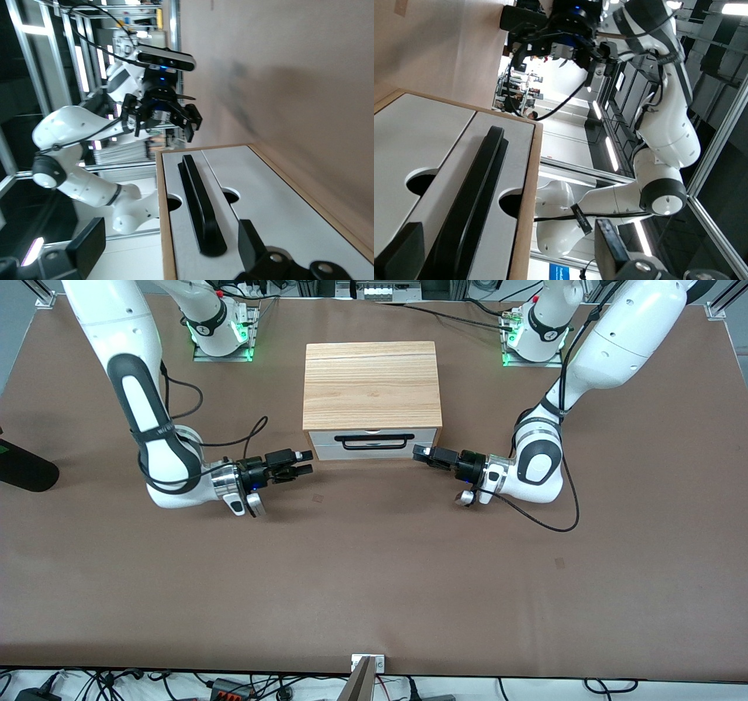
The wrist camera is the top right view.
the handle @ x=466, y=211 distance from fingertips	4.2 cm
